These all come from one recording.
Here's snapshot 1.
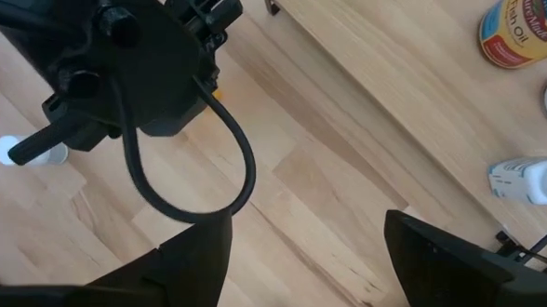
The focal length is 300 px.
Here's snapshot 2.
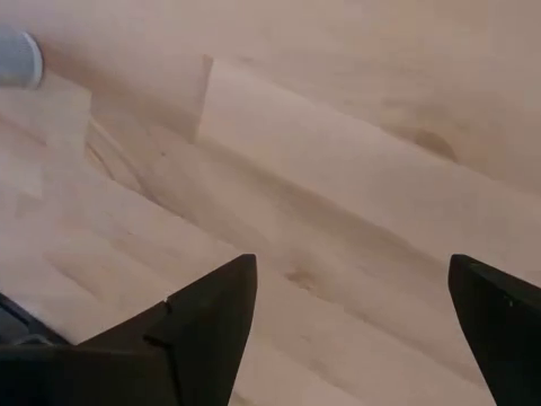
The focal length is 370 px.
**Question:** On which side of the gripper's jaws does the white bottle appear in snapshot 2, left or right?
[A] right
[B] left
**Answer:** B

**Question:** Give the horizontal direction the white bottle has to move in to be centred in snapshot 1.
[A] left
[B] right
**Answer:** A

